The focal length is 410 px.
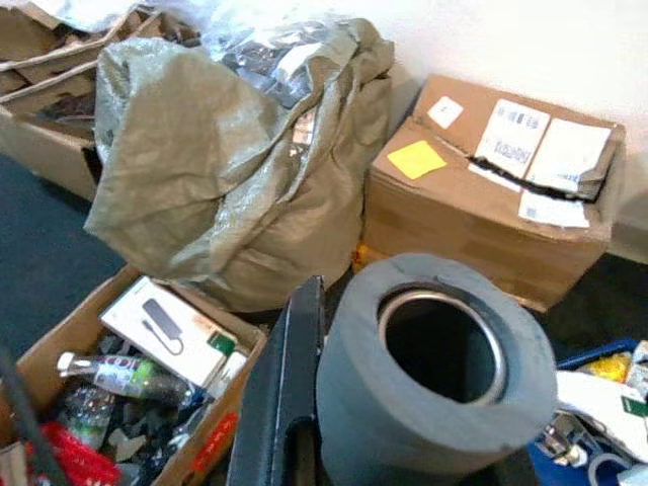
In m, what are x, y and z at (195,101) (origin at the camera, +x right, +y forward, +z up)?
(-0.196, 0.614, 0.205)

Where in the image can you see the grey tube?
[436,375]

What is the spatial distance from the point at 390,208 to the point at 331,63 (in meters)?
0.26

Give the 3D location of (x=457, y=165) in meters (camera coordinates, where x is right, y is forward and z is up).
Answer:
(0.236, 0.724, 0.127)

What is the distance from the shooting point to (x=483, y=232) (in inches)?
26.32

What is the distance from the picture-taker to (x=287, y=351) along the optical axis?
73 millimetres

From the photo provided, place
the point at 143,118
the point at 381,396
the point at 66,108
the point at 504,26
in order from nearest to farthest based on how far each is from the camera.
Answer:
the point at 381,396 < the point at 143,118 < the point at 504,26 < the point at 66,108

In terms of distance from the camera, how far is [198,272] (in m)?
0.62

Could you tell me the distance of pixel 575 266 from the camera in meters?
0.64

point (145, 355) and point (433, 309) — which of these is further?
point (145, 355)

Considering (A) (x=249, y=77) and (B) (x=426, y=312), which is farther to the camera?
(A) (x=249, y=77)

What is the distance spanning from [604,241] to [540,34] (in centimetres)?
36.8

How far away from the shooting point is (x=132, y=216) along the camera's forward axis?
597mm

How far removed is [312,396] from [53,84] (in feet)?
3.10

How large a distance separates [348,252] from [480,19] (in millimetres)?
488

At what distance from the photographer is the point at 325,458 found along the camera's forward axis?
64 mm

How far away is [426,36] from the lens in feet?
2.57

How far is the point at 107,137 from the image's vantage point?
698mm
